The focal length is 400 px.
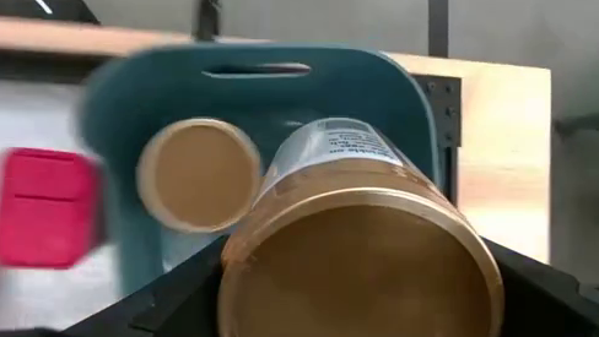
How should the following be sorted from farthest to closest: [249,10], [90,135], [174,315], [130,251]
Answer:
[249,10] > [130,251] > [90,135] > [174,315]

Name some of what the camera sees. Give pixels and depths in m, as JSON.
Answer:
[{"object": "tan-topped jar", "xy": [360, 286], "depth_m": 0.080}]

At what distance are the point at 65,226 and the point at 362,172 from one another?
0.214 m

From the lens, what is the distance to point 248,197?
233mm

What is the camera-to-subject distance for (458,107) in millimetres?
342

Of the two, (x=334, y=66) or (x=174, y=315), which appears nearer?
(x=174, y=315)

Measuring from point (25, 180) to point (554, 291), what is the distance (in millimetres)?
260

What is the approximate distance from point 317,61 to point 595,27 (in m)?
1.730

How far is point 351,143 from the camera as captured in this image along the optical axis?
0.109 metres

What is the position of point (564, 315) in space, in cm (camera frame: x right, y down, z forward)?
(4.4, 2.4, 6.3)

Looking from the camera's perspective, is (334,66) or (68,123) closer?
(334,66)

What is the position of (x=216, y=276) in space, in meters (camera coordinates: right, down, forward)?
(-0.017, 0.022, 0.082)

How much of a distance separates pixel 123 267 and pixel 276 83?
0.154 metres

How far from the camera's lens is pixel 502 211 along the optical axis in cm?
36.6

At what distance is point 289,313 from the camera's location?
8.1cm

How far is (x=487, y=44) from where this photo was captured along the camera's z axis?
54.36 inches

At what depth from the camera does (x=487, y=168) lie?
0.364 metres

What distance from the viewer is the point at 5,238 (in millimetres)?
227
